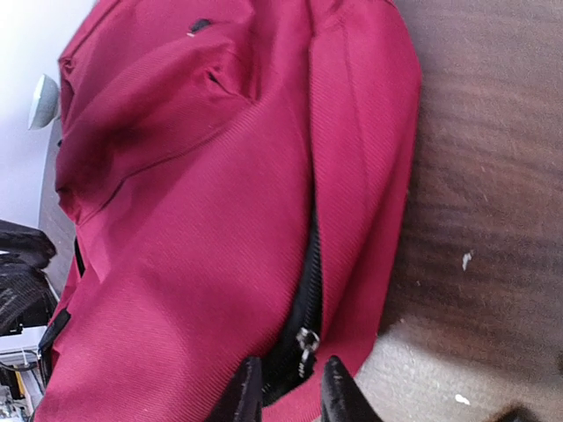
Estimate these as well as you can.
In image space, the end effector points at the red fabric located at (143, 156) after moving up.
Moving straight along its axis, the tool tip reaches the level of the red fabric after 10.0 cm.
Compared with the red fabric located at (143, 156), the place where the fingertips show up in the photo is lower.
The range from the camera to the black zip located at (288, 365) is 9.0 cm.
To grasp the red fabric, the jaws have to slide left.
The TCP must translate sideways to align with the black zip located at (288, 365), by 0.1 cm to the left.
